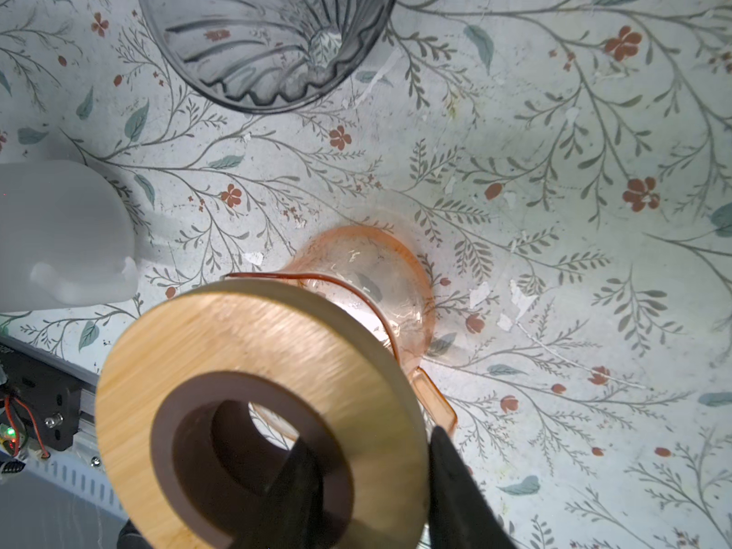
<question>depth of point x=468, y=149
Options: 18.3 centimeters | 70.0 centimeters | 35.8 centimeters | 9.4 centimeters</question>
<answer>18.3 centimeters</answer>
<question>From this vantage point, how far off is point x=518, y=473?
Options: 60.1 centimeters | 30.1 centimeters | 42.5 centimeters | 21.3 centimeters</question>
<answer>21.3 centimeters</answer>
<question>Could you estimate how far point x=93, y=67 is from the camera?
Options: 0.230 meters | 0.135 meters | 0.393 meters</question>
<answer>0.230 meters</answer>
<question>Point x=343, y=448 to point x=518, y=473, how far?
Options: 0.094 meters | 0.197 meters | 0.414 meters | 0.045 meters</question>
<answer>0.197 meters</answer>
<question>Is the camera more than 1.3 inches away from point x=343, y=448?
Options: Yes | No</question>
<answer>Yes</answer>
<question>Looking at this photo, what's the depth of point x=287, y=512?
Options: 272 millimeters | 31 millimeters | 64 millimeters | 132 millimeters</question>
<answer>64 millimeters</answer>
